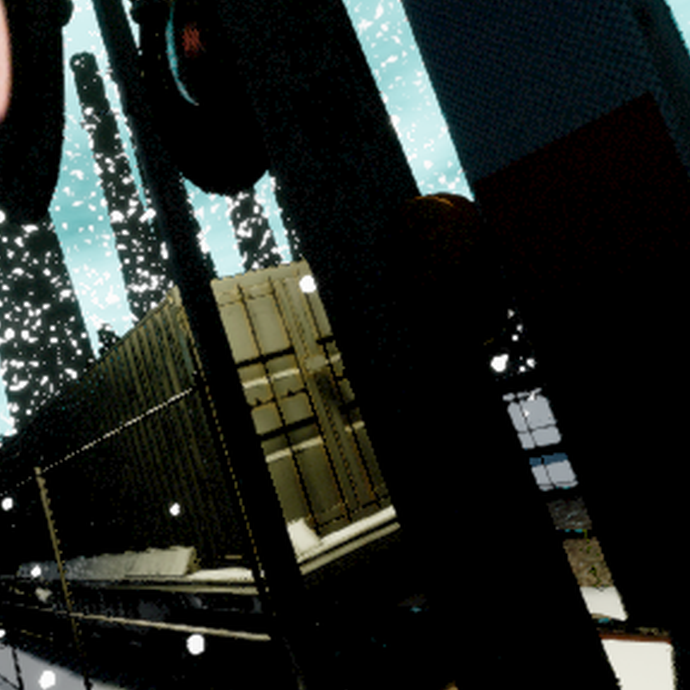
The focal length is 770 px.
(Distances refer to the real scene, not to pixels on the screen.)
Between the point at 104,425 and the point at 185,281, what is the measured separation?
554 centimetres

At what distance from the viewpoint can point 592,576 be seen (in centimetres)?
920

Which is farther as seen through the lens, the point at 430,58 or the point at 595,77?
the point at 430,58

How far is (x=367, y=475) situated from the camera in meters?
8.06

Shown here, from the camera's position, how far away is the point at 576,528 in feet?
36.8

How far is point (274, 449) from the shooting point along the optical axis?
7.68m

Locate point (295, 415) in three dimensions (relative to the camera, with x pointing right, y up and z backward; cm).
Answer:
(-52, -63, -785)

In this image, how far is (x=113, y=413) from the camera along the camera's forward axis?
9.81 meters

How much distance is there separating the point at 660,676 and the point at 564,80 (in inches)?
255

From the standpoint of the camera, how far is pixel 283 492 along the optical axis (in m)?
7.59

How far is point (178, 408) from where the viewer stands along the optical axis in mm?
8018

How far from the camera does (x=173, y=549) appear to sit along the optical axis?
8.81 metres

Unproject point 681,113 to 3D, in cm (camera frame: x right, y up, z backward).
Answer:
(28, 20, -64)

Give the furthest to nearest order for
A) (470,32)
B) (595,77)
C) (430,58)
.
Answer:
(430,58) → (470,32) → (595,77)

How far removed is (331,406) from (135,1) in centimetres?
661

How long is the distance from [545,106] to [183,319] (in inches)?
271

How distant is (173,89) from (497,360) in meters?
5.50

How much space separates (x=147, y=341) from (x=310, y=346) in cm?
184

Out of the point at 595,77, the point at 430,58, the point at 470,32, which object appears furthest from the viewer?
the point at 430,58

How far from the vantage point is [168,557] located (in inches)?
349

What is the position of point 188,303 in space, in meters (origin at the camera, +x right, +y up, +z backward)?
(-1.12, 0.32, -5.38)
